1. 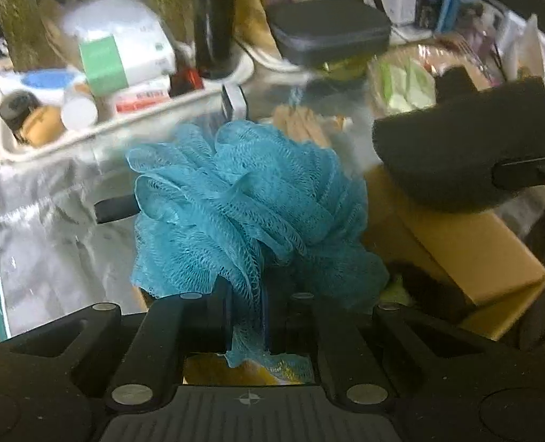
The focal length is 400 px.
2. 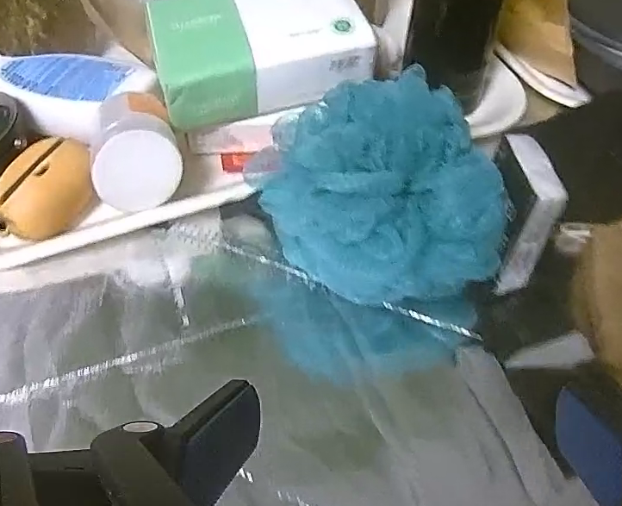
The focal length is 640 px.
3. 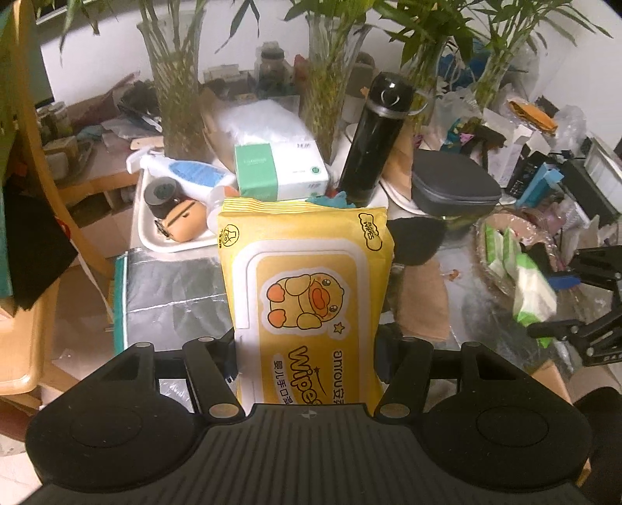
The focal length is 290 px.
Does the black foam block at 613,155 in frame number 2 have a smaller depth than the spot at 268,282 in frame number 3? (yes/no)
No
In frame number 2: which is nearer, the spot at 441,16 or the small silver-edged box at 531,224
The small silver-edged box at 531,224
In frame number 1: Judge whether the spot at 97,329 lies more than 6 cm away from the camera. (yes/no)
Yes
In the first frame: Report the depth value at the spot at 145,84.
54.8 cm
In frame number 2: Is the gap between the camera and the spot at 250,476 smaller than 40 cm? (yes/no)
Yes
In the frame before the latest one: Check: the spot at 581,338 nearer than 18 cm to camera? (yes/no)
No
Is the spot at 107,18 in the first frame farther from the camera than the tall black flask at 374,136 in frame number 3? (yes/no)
Yes
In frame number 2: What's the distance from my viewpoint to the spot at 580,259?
37.5 cm
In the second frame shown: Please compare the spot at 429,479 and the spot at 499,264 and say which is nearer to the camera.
The spot at 429,479
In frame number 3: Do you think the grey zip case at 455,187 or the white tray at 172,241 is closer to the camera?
The white tray
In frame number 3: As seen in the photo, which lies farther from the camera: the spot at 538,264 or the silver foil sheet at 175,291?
The spot at 538,264
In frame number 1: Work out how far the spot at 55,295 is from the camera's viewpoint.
40.0 cm
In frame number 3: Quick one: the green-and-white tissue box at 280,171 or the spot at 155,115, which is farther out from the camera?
The spot at 155,115
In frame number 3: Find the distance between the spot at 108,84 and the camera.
66.4 cm
